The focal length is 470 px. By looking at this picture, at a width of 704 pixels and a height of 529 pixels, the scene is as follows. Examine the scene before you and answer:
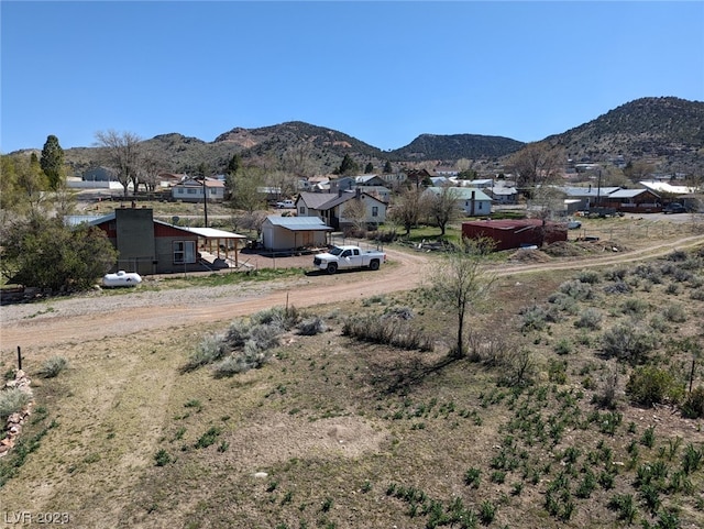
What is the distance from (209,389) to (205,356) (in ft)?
8.11

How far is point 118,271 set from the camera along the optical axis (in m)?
31.1

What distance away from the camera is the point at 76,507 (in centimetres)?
918

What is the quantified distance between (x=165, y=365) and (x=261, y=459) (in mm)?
7775

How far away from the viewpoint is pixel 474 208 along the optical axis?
247ft

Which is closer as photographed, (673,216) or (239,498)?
(239,498)

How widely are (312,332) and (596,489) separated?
41.6 ft

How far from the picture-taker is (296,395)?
1363cm

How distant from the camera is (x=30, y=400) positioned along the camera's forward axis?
1376 cm

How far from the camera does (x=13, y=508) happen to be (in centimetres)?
929

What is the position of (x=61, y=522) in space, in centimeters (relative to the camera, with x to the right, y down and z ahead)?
(-539, 479, 874)

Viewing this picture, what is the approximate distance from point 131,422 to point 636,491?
38.3 ft

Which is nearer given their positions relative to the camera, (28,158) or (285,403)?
(285,403)

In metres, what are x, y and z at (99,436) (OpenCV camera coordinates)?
(-6.40, 4.35, 11.95)

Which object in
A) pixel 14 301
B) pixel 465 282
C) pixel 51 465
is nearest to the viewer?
pixel 51 465

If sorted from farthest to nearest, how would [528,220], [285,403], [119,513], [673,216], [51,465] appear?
[673,216]
[528,220]
[285,403]
[51,465]
[119,513]

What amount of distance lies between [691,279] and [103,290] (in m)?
35.0

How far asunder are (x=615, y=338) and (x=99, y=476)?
16.1m

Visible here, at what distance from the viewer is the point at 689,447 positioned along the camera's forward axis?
31.6ft

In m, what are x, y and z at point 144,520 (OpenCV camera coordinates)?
(-3.74, 4.63, 8.52)

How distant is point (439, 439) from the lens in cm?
1078

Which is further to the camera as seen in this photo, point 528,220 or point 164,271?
point 528,220

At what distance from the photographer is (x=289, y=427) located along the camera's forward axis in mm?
11727
